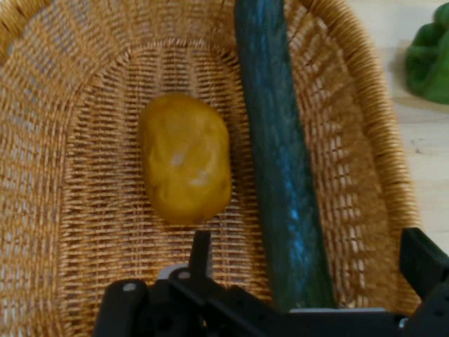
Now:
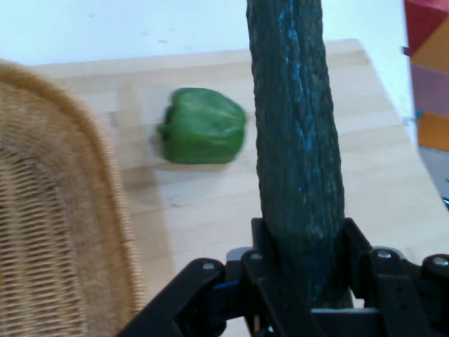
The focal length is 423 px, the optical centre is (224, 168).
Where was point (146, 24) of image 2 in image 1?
out of view
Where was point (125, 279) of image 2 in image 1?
[381, 227]
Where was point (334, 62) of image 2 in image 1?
out of view
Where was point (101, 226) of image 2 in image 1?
[342, 158]
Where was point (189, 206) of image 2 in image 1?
[433, 155]
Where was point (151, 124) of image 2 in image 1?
[392, 48]
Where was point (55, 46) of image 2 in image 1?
out of view
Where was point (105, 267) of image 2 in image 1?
[344, 207]
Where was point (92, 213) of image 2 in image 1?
[330, 142]
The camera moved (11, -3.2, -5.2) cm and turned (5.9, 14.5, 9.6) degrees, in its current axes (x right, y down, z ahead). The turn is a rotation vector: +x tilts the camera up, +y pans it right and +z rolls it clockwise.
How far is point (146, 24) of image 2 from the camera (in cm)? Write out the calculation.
Match in image 1: out of view, so can't triangulate
Depth ≈ 54.2 cm
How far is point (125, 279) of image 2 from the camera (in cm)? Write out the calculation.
Match in image 1: (381, 227)
Lens distortion: small
With the camera's turn undone = (381, 227) rotated by (-5.9, -14.5, -9.6) degrees = (280, 250)
Shift in x = 280 - 125 = 155 px
Pixels from centre = 280 - 224 = 56 px
Depth = (focal length · move right - pixels from centre · move ahead) / shift = (423 · 11 - 56 · (-5.2)) / 155 = (4653 - (-291.2)) / 155 = 4944.2 / 155 = 31.9 cm
